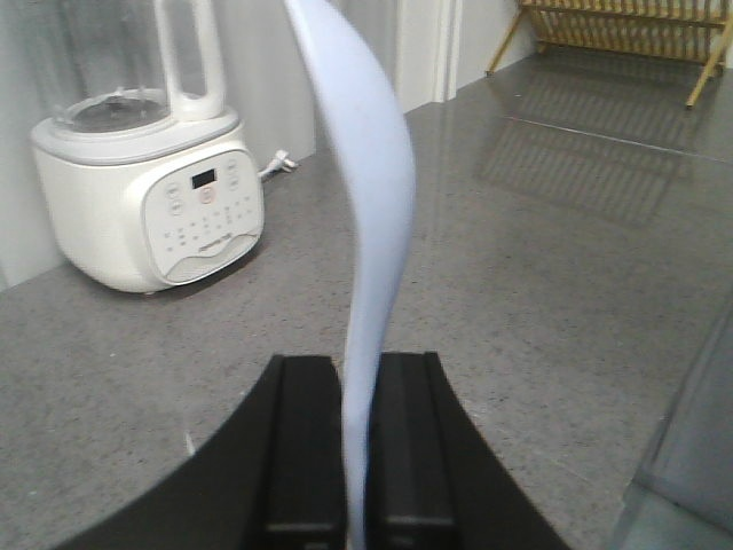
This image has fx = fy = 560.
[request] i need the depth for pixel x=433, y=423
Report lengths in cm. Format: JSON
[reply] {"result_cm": 9.1}
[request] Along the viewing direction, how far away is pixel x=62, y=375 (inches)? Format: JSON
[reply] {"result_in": 21.2}
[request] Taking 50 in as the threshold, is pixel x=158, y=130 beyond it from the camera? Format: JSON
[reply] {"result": false}
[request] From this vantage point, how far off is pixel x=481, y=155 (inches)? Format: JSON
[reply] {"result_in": 38.1}
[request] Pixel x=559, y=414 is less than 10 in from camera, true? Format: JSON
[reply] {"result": false}
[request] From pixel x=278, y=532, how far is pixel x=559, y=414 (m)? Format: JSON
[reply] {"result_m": 0.468}
